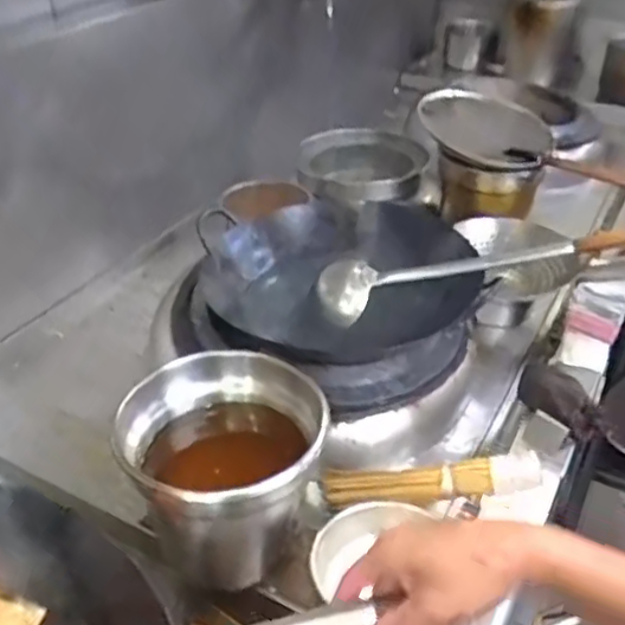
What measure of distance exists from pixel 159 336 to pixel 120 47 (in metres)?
0.574

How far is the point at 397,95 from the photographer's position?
260.0 cm

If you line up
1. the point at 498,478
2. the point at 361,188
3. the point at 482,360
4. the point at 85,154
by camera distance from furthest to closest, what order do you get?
the point at 361,188, the point at 85,154, the point at 482,360, the point at 498,478

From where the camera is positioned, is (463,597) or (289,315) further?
(289,315)

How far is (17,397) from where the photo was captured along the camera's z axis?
1.110m

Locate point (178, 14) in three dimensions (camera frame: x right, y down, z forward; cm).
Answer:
(-26.6, -59.0, 141.7)

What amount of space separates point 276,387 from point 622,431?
2.926 ft

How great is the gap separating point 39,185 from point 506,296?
849 mm

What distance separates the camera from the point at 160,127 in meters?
1.475

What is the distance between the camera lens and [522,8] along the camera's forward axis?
7.236ft

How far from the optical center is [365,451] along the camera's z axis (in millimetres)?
1030

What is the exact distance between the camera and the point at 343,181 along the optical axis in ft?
5.153

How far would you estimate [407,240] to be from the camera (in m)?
1.159

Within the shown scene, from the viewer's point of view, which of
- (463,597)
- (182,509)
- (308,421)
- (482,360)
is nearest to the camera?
(463,597)

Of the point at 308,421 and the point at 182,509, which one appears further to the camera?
the point at 308,421

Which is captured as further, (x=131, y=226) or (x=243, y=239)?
(x=131, y=226)

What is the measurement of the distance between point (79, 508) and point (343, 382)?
0.389 meters

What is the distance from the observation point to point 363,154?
5.542ft

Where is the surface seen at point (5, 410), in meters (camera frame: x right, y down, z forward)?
(-0.467, 0.149, 1.093)

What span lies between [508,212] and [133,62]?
2.567 ft

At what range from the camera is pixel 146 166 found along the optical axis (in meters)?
1.488

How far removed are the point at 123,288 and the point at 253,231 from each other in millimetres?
325

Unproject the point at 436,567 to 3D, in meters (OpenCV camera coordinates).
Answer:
(0.080, 0.166, 0.461)
